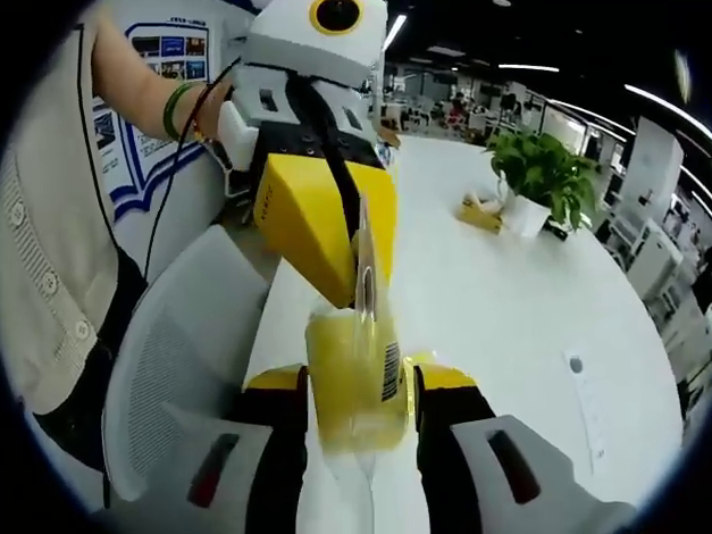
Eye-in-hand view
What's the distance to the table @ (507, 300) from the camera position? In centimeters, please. approximately 42.7 cm
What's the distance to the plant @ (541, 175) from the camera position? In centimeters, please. approximately 41.8 cm
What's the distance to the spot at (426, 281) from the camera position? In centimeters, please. approximately 47.1 cm
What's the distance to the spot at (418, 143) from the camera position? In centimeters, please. approximately 137.9 cm
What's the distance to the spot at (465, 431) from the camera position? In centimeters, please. approximately 5.4 cm
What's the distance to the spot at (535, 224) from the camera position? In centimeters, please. approximately 55.0 cm
